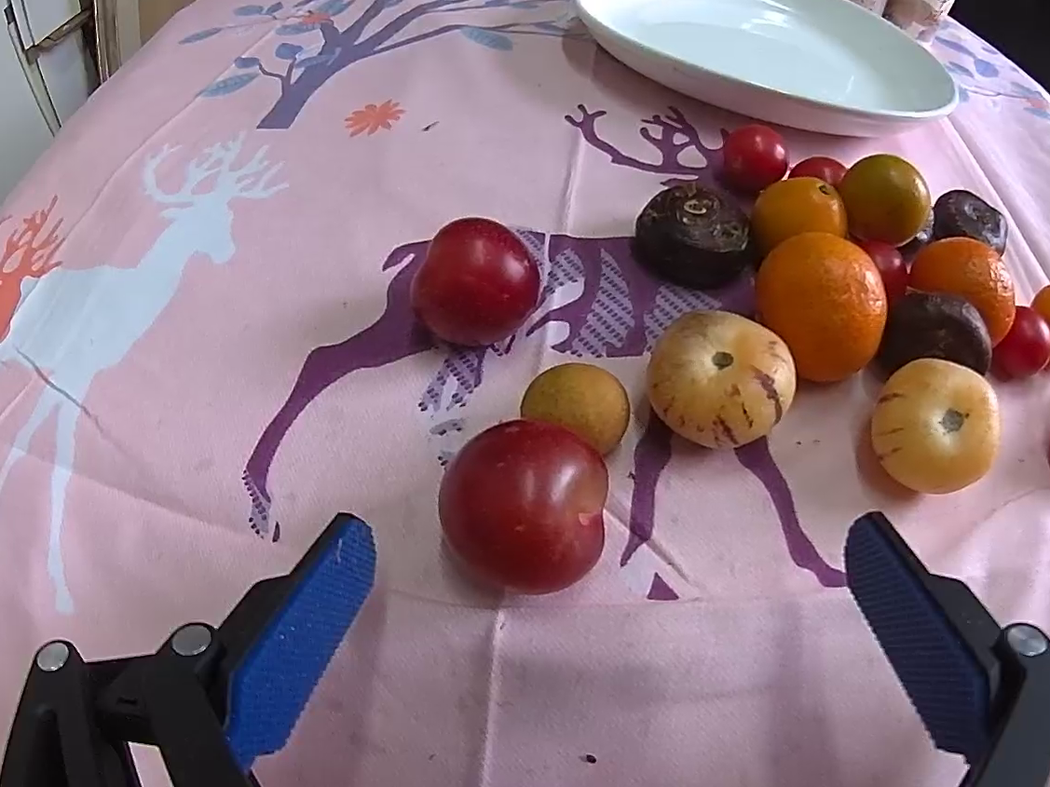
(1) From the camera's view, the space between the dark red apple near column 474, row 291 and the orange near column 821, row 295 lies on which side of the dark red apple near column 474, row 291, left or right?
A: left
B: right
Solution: B: right
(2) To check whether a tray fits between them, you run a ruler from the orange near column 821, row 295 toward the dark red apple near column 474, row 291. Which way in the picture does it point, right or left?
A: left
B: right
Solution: A: left
